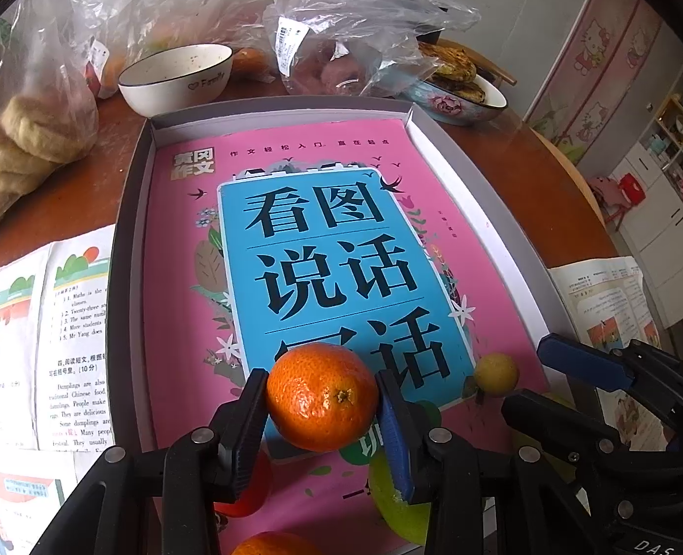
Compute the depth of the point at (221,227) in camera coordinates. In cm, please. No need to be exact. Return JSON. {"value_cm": 17}
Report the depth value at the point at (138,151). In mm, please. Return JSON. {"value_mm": 152}
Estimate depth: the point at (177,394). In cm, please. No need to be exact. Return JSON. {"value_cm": 11}
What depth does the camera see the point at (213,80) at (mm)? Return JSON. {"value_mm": 207}
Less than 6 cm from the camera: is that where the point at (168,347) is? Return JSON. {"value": false}
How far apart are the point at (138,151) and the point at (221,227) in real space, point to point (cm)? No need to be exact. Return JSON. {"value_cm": 8}
